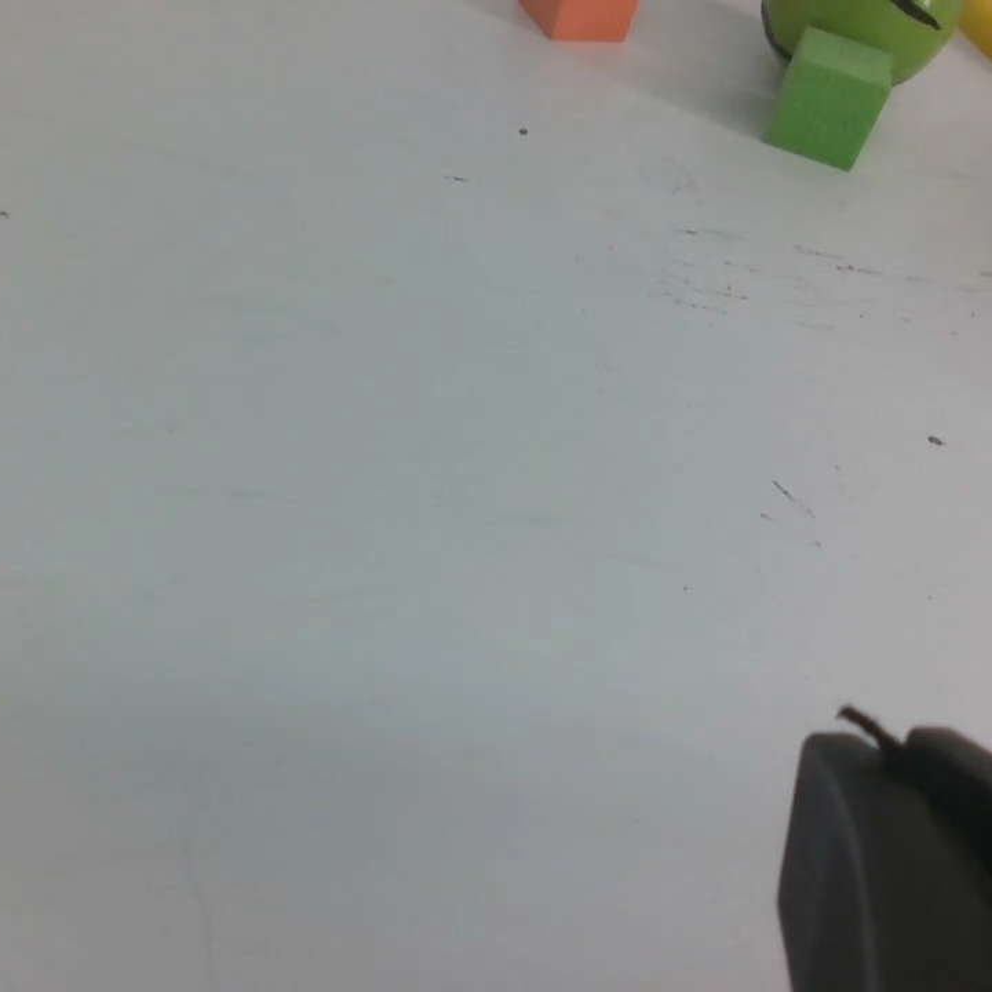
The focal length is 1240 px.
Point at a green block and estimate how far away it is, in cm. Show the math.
Pixel: (841, 70)
Edges: (784, 83), (876, 115)
Apparent span = sqrt((876 - 784)^2 + (115 - 83)^2) = 97 px
Actual span: about 3.5 cm
Depth = focal length * actual span / apparent span = 1240 * 3.5 / 97 = 44.7 cm
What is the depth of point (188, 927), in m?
0.211
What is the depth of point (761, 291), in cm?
39.6
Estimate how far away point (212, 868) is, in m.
0.219
